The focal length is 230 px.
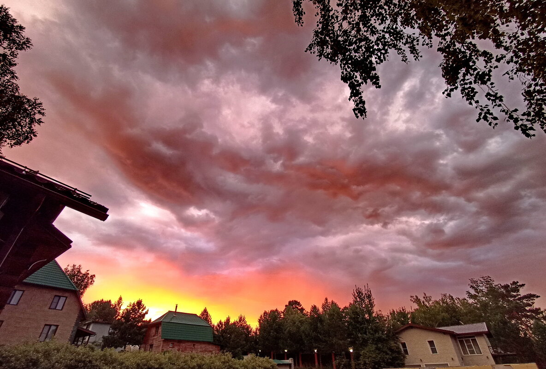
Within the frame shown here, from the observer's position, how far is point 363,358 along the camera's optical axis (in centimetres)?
2864

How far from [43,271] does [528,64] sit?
37.6 metres

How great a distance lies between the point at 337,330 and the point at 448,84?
40894 millimetres

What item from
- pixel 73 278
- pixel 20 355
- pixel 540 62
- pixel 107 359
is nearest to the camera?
pixel 540 62

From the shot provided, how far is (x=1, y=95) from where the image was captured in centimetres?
1139

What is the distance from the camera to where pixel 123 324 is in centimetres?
3325

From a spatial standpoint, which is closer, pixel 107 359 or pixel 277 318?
pixel 107 359

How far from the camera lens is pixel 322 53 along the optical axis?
832cm

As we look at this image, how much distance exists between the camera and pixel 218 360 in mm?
13031

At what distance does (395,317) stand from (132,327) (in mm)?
56005

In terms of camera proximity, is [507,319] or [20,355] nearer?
[20,355]

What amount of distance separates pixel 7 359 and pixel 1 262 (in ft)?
18.2

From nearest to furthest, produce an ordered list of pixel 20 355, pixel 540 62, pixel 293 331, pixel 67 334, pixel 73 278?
pixel 540 62 < pixel 20 355 < pixel 67 334 < pixel 293 331 < pixel 73 278

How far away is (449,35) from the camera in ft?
21.9

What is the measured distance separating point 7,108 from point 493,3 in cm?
1989

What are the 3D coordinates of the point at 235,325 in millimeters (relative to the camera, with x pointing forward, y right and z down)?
(44781, -7295, 27640)

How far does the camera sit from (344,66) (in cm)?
783

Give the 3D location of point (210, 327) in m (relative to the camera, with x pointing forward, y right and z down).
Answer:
(33.31, -9.20, 20.97)

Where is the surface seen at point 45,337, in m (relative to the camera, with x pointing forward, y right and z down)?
(21.56, -21.49, 14.49)

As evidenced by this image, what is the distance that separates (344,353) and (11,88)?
44.7 m

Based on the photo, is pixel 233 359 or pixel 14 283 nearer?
pixel 14 283

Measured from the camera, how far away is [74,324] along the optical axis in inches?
946

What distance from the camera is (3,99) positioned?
11.5 metres
